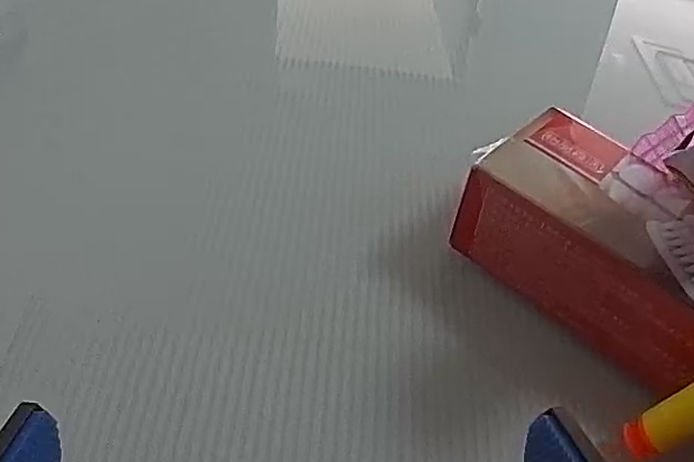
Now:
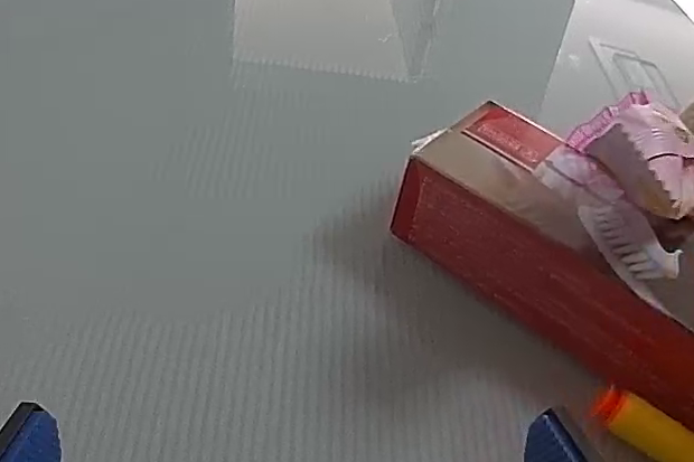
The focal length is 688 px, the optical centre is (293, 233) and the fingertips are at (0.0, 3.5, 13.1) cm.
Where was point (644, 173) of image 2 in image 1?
out of view
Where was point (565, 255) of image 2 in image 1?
[631, 272]
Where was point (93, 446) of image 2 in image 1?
[127, 453]
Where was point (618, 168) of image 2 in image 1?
out of view
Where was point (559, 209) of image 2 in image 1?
[625, 224]
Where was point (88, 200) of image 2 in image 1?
[130, 206]
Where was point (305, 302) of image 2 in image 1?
[358, 316]
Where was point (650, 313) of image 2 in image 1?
out of view
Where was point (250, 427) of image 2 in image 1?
[299, 447]
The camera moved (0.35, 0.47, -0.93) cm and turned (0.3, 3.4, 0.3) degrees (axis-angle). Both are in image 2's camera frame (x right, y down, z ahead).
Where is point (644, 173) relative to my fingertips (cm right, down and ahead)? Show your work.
Same point in image 1: out of view, so can't triangulate
Estimated depth ≈ 15.8 cm
Right of the camera ≈ 8.9 cm
Down from the camera ≈ -1.5 cm
From the fingertips = (right, down, depth) − fingertips = (8.9, -1.5, 15.8) − (0.0, 3.5, 13.1) = (8.9, -5.0, 2.7) cm
Between the fingers? no
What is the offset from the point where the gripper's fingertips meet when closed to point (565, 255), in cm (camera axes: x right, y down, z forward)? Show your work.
Same point in image 1: (631, 272)
Lens distortion: too large to triangulate
Estimated depth ≈ 19.0 cm
Right of the camera ≈ 8.0 cm
Down from the camera ≈ 0.6 cm
From the fingertips = (right, down, depth) − fingertips = (8.0, 0.6, 19.0) − (0.0, 3.5, 13.1) = (8.0, -2.9, 5.9) cm
Between the fingers? no
